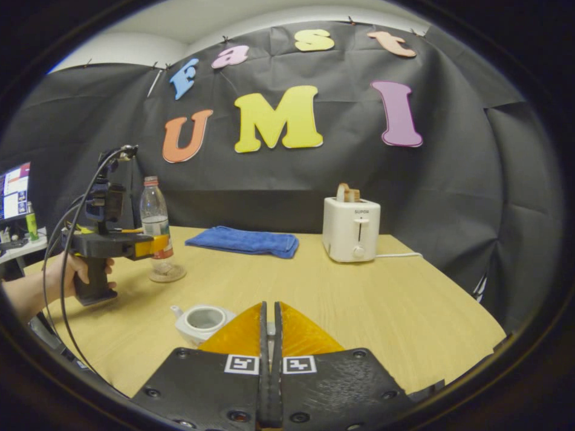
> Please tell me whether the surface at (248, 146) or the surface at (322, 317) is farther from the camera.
The surface at (248, 146).
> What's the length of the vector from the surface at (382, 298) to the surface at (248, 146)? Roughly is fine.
739 mm.
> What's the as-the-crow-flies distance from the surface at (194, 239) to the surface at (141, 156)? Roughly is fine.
772 mm.
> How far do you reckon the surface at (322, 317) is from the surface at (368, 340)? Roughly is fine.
86 mm.
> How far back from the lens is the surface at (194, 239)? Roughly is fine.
581 mm.
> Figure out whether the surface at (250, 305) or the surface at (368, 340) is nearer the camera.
The surface at (368, 340).
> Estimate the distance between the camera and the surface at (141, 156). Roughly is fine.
841 mm.
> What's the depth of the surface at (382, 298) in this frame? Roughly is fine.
290 mm.
